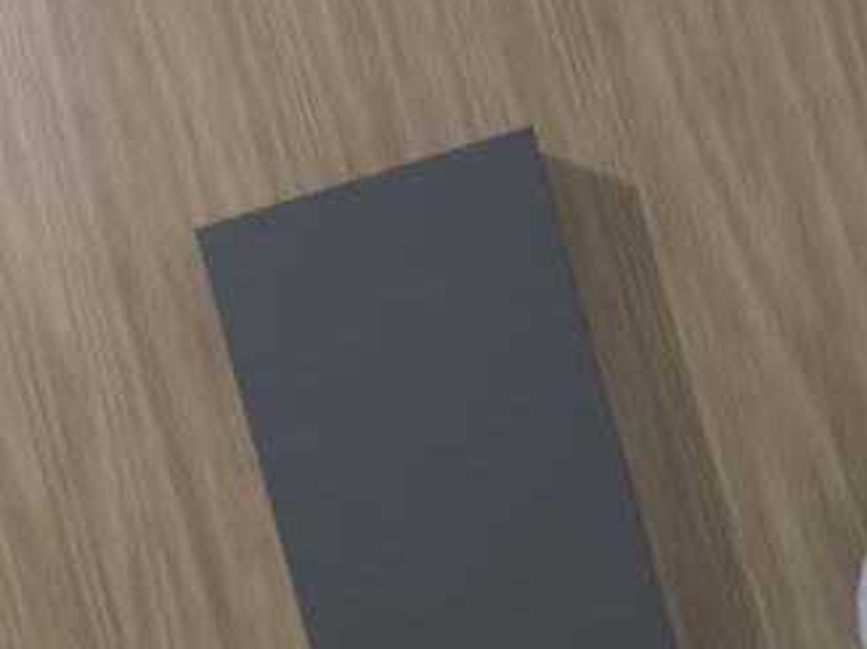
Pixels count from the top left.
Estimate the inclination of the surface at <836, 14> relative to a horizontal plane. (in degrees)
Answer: 0 degrees
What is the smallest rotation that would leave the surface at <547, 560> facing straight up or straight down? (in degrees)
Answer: 0 degrees
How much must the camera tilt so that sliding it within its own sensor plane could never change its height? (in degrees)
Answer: 3 degrees
